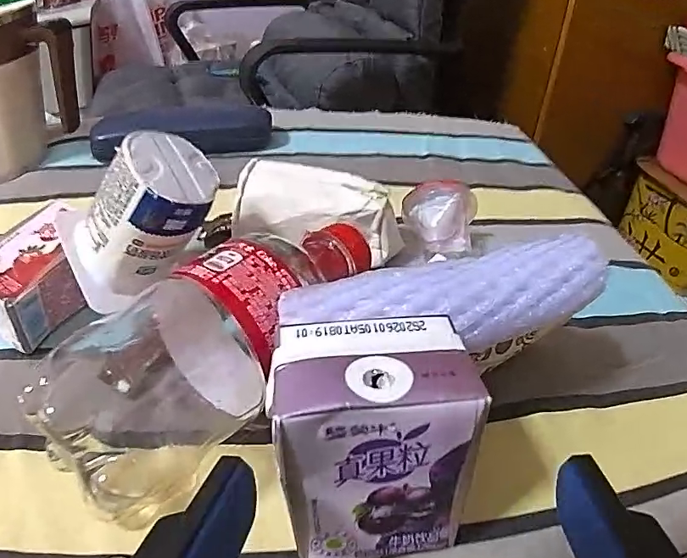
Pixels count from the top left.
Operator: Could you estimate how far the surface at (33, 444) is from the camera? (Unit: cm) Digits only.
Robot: 17.7
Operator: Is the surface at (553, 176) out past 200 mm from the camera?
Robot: Yes
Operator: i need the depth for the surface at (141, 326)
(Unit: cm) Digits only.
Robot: 16.3
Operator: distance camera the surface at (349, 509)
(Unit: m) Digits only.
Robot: 0.136
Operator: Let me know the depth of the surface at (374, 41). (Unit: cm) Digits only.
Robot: 54.5
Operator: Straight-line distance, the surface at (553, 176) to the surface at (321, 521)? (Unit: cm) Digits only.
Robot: 36.9
